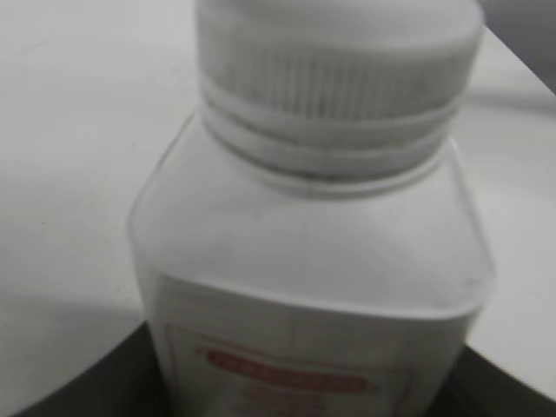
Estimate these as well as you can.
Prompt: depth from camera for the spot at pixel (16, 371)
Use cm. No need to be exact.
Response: 13 centimetres

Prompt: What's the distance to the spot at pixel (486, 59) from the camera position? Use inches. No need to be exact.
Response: 17 inches

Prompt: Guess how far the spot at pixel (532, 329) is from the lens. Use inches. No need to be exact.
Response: 6 inches

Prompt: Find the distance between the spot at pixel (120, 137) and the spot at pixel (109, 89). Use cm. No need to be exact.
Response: 6 centimetres

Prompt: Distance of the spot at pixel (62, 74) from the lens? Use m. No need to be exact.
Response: 0.30 metres

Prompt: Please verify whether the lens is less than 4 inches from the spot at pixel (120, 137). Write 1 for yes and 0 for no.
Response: 0

